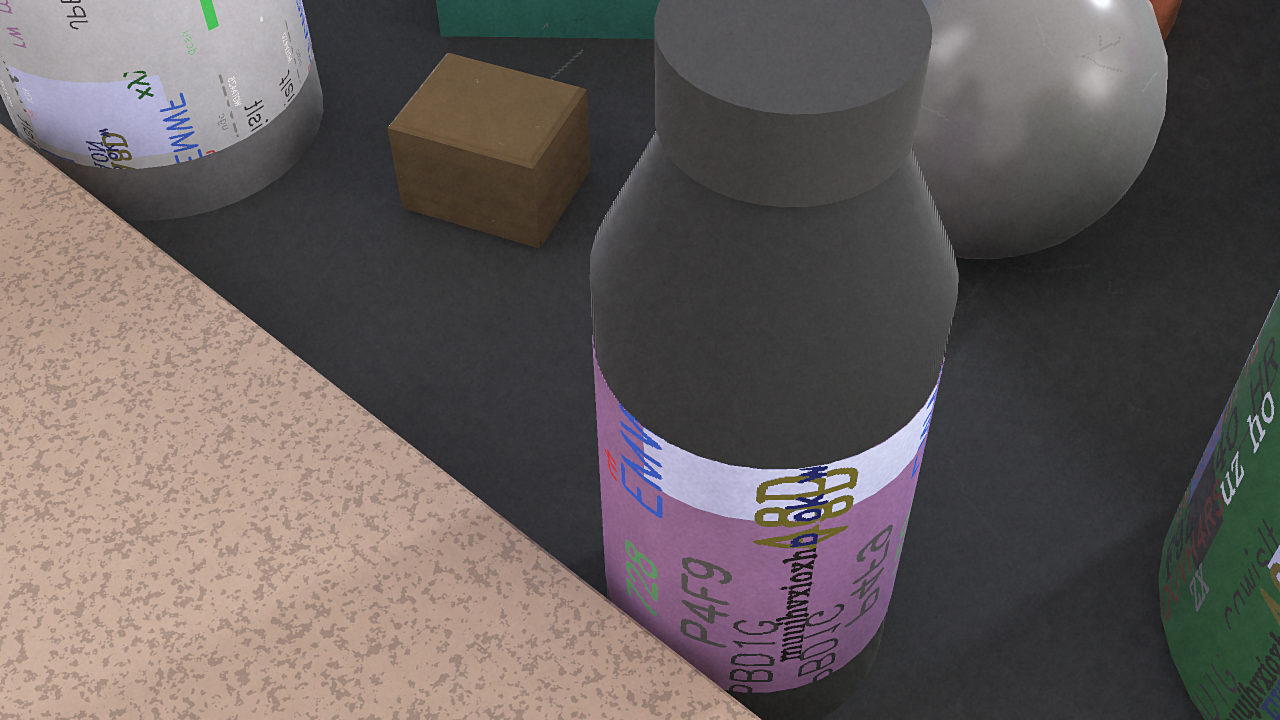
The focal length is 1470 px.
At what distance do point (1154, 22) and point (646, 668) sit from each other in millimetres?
153

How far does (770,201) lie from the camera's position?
0.16m

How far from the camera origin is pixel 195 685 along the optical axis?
21.4cm

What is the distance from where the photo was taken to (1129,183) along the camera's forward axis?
0.28m

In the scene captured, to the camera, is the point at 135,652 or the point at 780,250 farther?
the point at 135,652

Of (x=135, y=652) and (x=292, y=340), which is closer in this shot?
(x=135, y=652)

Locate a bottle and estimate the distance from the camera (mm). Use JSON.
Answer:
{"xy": [771, 342], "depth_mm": 169}

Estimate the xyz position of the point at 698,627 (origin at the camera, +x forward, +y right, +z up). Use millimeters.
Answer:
(214, 9, -39)

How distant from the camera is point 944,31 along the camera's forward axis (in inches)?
10.24

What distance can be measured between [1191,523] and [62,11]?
21.9 centimetres

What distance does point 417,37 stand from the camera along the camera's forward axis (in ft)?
1.17

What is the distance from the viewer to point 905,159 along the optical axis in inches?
6.65

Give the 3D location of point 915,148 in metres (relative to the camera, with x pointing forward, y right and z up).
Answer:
(0.266, 0.050, 0.038)

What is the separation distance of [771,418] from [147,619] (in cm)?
10.6

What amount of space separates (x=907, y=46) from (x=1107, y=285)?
160mm

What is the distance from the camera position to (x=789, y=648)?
0.710 ft

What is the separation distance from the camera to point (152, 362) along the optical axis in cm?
25.4

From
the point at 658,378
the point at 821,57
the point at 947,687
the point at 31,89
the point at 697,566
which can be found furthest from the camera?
the point at 31,89
